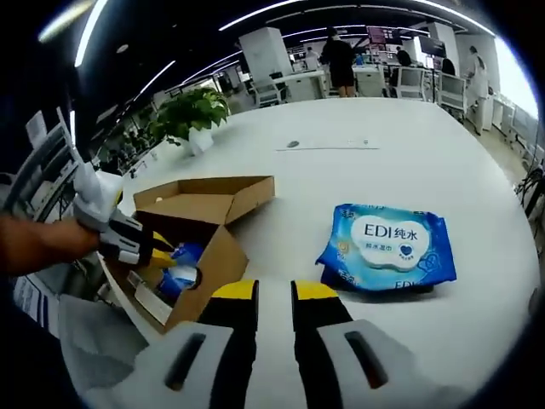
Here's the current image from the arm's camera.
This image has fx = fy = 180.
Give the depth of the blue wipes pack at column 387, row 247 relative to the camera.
7.0 inches

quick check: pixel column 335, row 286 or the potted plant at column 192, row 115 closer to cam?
Pixel column 335, row 286

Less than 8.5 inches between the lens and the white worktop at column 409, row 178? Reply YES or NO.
NO

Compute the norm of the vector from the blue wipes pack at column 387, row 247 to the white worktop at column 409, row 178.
8.0 inches

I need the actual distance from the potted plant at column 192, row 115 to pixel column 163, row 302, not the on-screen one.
25.9 inches

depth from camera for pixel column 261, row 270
9.9 inches

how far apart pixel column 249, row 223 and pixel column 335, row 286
7.6 inches

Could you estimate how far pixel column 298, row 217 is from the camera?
12.0 inches

